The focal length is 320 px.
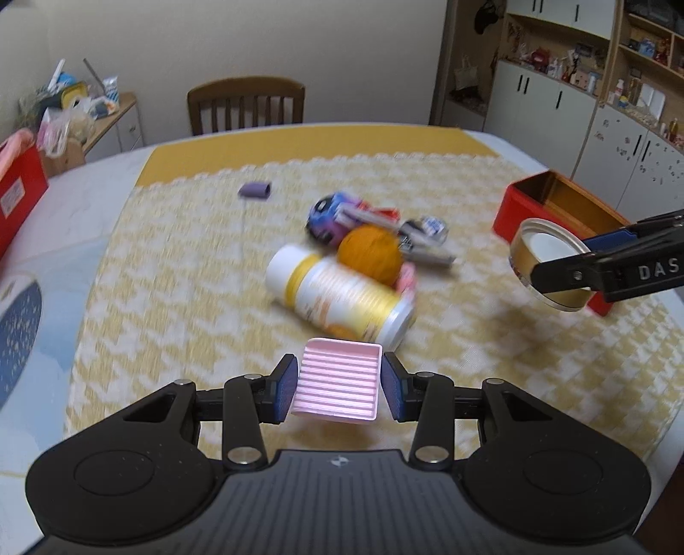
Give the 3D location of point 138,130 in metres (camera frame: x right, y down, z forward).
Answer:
(-0.737, -0.566, 0.907)

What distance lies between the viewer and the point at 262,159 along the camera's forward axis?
453mm

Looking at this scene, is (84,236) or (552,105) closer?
(84,236)

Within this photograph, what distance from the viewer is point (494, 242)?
0.34 m

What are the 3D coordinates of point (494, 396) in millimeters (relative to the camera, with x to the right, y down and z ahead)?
(47, 34, 84)

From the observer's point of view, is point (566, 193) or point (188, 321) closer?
point (188, 321)

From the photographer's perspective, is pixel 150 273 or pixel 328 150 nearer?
pixel 150 273

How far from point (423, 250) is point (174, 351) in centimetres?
22.4

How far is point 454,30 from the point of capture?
2.18m

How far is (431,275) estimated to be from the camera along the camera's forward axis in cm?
29.3

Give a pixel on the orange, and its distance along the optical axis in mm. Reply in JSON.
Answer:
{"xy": [369, 255], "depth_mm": 239}

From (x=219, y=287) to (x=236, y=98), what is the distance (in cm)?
105.4

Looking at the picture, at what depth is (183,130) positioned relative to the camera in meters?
1.04

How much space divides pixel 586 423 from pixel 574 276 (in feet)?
0.49

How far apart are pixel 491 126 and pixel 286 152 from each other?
2573 millimetres

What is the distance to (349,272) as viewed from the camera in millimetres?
225

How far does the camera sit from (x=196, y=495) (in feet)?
0.15

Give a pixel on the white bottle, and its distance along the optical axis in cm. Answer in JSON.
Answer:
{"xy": [337, 296], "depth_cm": 21.1}

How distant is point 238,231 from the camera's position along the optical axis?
323mm
